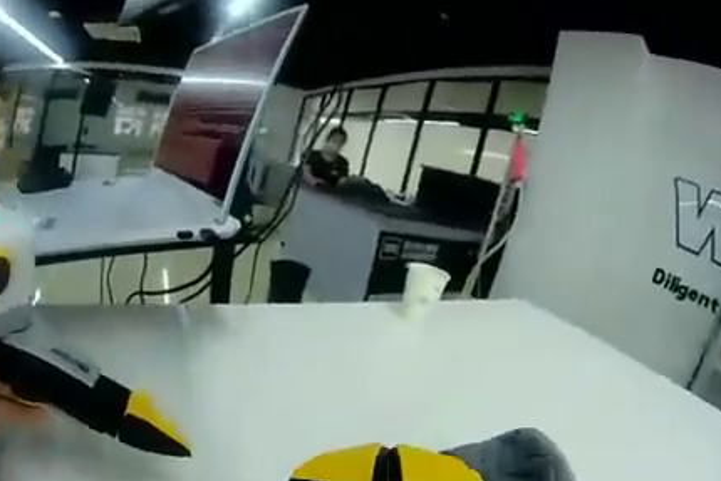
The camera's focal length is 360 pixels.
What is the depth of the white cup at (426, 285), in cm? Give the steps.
Physical span: about 8.5 cm
Opposite edges: (422, 316), (430, 265)
Apparent span = sqrt((430 - 422)^2 + (316 - 265)^2) = 52 px
Distance = focal length * physical span / apparent span = 360 * 8.5 / 52 = 58.8 cm
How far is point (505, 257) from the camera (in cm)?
254.1
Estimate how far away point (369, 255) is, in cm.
210.1
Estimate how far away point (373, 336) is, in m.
0.50
